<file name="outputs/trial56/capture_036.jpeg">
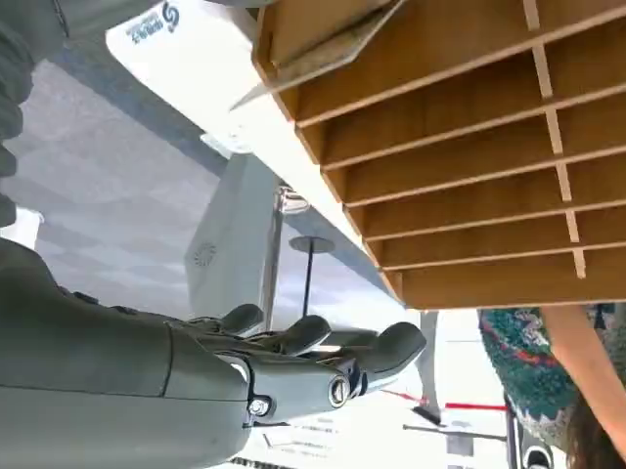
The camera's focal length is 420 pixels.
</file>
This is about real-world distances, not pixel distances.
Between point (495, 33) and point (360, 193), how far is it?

3.7 inches

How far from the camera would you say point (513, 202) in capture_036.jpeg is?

7.9 inches

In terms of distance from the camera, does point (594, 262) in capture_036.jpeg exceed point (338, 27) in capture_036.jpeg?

yes

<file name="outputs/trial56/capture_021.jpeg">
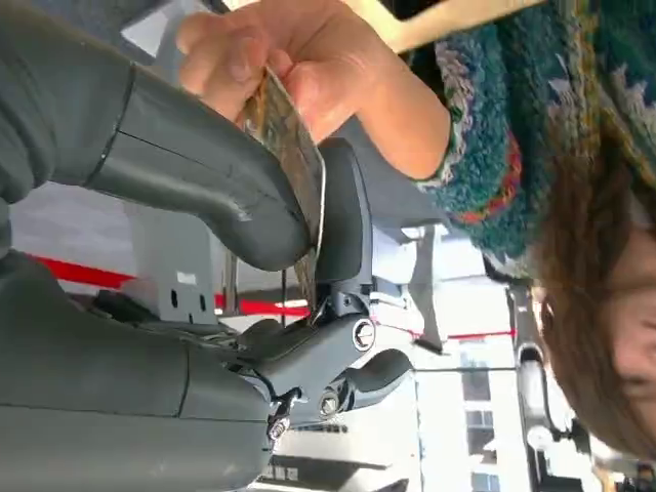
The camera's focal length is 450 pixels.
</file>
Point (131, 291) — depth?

46.9 inches

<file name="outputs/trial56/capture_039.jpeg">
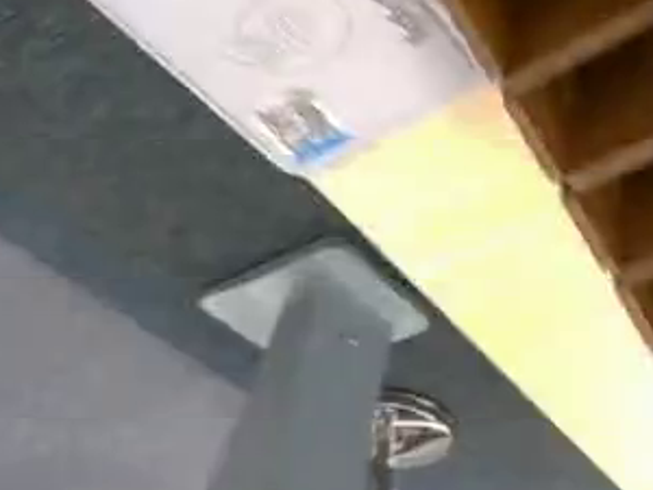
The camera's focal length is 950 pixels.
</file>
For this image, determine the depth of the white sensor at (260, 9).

10.4 inches

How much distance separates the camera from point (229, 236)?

62.7 inches

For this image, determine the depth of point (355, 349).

62.3 inches

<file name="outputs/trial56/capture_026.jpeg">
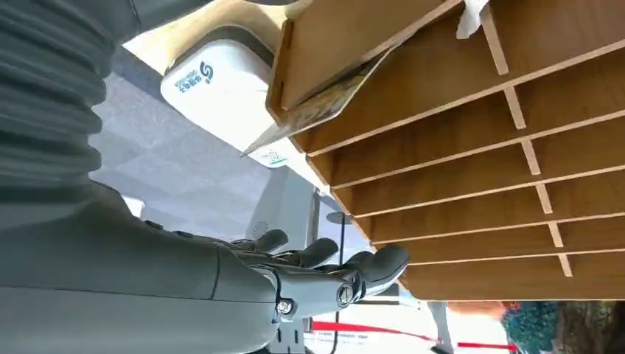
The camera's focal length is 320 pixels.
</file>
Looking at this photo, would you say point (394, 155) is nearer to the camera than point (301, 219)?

yes

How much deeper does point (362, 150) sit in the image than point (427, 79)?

1.6 inches

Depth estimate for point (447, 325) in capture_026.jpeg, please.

123.9 inches

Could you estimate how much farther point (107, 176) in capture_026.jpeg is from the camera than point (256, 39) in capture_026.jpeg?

83.3 inches

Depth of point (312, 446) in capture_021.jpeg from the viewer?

201.0 inches

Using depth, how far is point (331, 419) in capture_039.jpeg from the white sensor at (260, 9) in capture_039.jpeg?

49.7 inches

